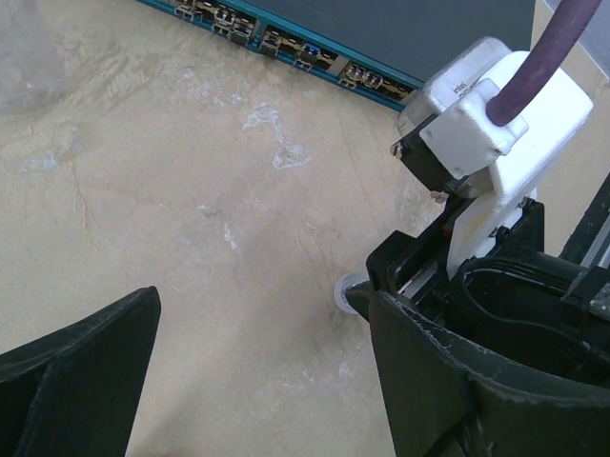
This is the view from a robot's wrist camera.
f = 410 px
<question>Give me the range from the camera to pixel <210, 332>. Tell me briefly.</question>
<answer>The depth is 11.0 in.</answer>
<question>Please compute the straight-line distance between pixel <411, 104> and pixel <107, 212>. Tell me briefly.</question>
<answer>I'd say 8.6 in.</answer>
<question>Say which is nearer to the lens: pixel <411, 104> or pixel <234, 424>. Tell me briefly.</question>
<answer>Pixel <411, 104> is nearer the lens.</answer>
<question>does the camera sit more than 3 in from pixel <518, 124>
Yes or no?</question>
<answer>Yes.</answer>
<question>So how far away from us is pixel <107, 212> in this picture? Tell me briefly.</question>
<answer>It's 10.6 in away.</answer>
<question>distance camera pixel <383, 366>
Tell me briefly.</question>
<answer>5.0 in, roughly.</answer>
